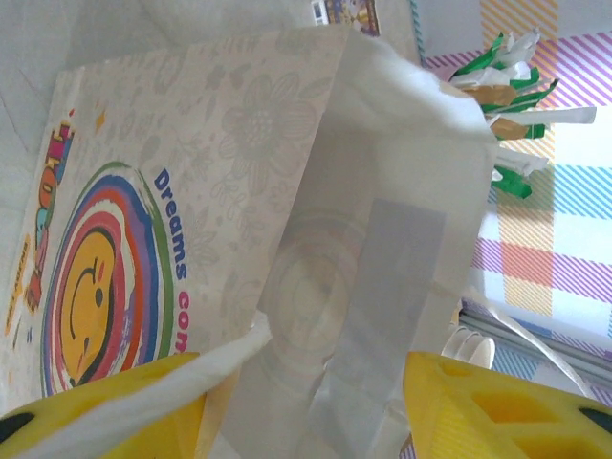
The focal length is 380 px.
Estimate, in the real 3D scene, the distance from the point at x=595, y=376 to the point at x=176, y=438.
About 886 millimetres.
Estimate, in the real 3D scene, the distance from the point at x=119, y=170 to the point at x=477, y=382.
About 154 millimetres.
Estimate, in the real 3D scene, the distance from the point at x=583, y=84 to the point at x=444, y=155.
About 444 millimetres.
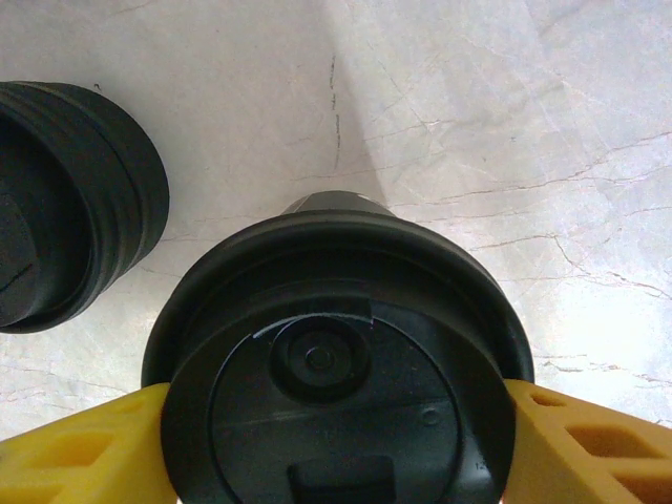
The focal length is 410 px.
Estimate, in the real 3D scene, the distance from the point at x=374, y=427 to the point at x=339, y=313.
About 25 millimetres.
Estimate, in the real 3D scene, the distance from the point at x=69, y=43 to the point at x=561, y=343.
About 265 millimetres.
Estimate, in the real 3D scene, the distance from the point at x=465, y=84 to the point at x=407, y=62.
About 25 millimetres.
